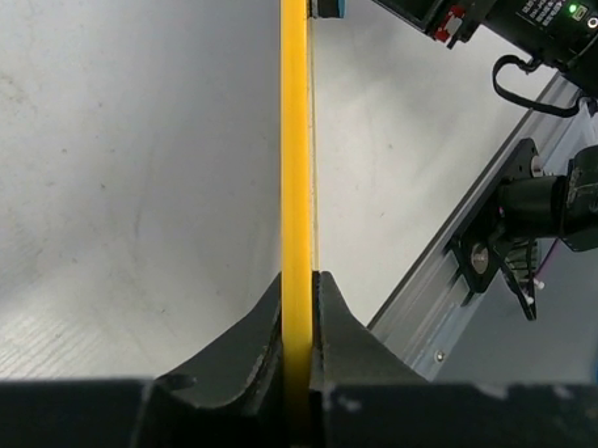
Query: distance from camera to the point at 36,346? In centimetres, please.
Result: It's about 24.4 centimetres away.
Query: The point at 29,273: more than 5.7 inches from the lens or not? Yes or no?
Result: Yes.
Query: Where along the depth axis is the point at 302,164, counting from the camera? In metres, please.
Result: 0.104 metres from the camera.
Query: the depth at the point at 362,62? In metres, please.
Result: Approximately 0.398 metres.
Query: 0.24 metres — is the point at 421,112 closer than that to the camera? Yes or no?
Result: No.
